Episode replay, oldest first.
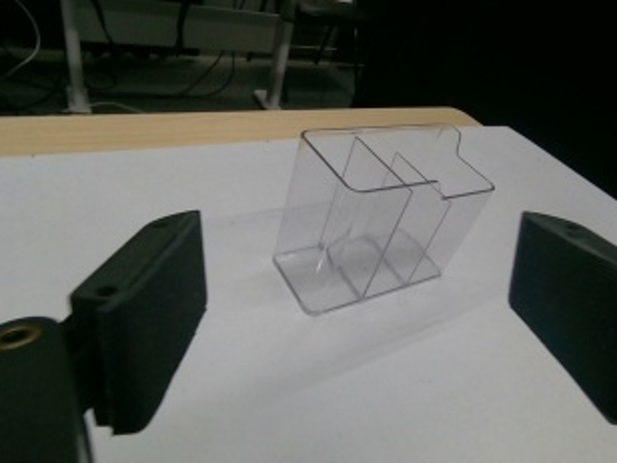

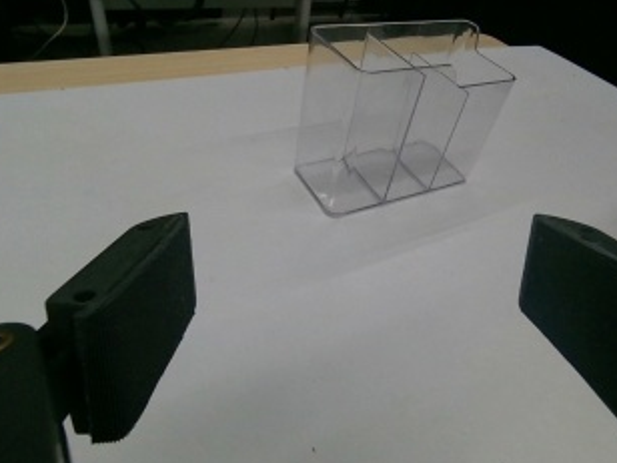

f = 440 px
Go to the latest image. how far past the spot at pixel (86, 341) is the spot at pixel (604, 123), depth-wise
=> around 0.377 meters
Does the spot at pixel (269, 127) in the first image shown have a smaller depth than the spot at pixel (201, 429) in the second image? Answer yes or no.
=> no
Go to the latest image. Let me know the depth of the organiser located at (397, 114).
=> around 0.250 meters
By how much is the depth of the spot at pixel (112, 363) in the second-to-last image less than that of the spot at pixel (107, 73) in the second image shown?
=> 0.353 meters
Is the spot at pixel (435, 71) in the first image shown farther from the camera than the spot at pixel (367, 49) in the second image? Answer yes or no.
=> yes
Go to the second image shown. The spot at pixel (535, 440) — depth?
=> around 0.196 meters
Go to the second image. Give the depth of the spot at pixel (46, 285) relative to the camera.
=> around 0.227 meters
